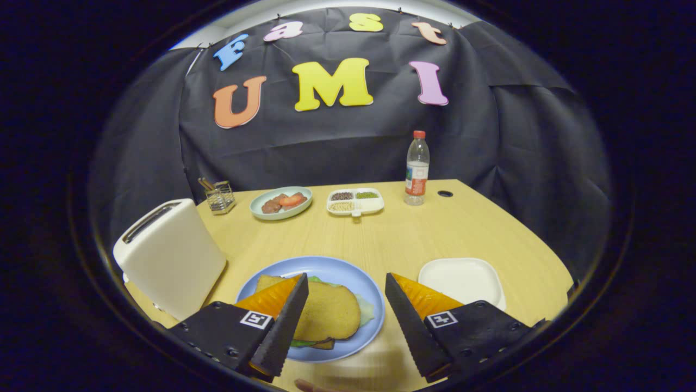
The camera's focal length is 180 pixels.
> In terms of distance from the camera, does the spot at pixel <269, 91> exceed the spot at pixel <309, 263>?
Yes
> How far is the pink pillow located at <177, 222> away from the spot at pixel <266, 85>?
I don't see a pink pillow.
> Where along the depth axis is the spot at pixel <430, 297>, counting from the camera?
93 millimeters
